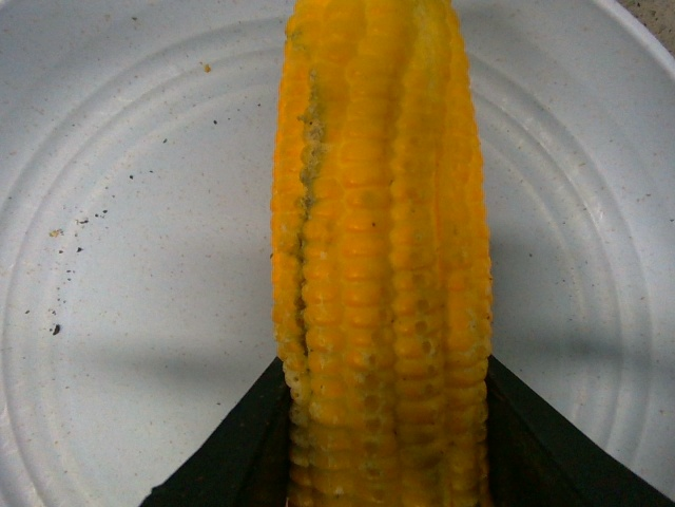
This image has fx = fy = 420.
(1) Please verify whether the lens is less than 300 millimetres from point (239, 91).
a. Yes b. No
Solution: a
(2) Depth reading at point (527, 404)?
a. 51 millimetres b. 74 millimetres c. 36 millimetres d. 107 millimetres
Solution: b
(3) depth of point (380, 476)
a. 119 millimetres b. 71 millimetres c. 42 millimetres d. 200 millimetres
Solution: b
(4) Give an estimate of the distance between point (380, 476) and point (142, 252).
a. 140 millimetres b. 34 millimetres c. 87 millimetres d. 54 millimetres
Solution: c
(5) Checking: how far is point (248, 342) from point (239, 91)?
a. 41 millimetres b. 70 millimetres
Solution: b
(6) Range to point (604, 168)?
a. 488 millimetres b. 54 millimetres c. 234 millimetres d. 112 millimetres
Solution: d
